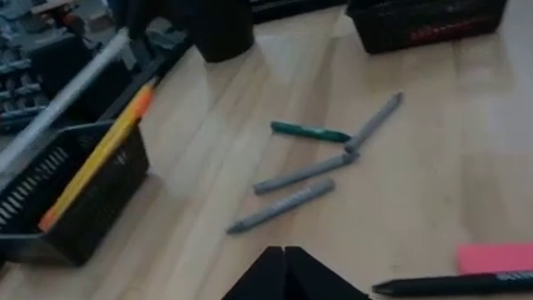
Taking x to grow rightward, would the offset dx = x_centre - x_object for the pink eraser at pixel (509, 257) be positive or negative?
negative
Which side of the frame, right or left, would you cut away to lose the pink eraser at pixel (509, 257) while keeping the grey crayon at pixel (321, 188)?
right
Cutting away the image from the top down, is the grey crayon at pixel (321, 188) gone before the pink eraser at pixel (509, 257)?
yes
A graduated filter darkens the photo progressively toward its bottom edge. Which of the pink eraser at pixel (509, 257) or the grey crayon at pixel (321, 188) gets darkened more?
the pink eraser
